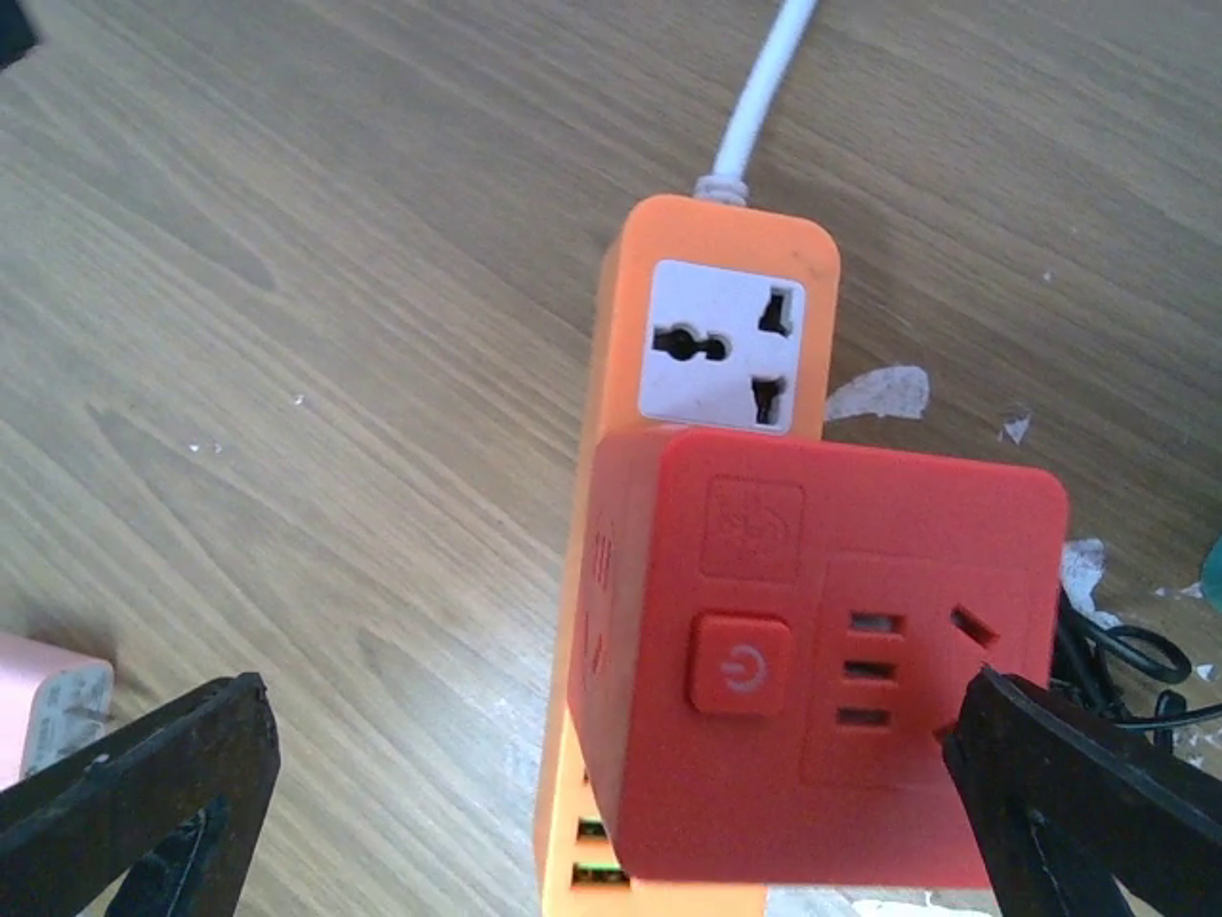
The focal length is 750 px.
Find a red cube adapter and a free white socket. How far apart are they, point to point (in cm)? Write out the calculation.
Red cube adapter: pixel (795, 602), depth: about 9.8 cm
Free white socket: pixel (722, 335), depth: about 15.9 cm
Gap in the image plane: about 4.5 cm
Depth gap = 15.9 - 9.8 = 6.1 cm
Straight-line distance = sqrt(gap in the image plane^2 + depth gap^2) = sqrt(4.5^2 + 6.1^2) = 7.6 cm
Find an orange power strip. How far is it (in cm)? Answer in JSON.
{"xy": [684, 230], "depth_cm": 15.8}
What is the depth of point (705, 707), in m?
0.096
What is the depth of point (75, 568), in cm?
24.7
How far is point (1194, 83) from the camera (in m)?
0.171
